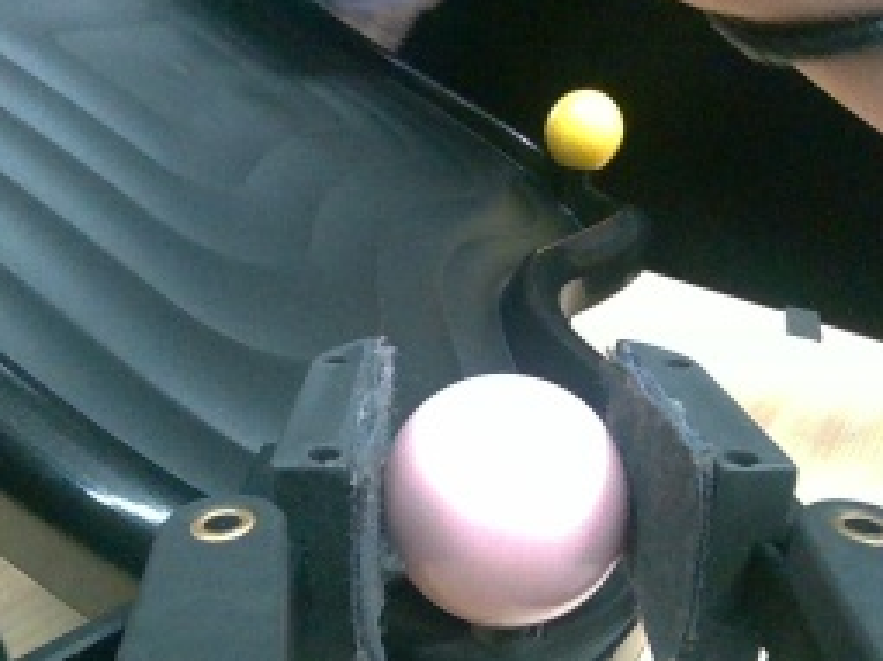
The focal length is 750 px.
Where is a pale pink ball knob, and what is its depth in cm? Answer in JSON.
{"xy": [503, 475], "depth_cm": 8.5}
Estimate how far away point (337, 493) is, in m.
0.072
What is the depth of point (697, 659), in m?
0.074
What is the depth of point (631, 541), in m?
0.092
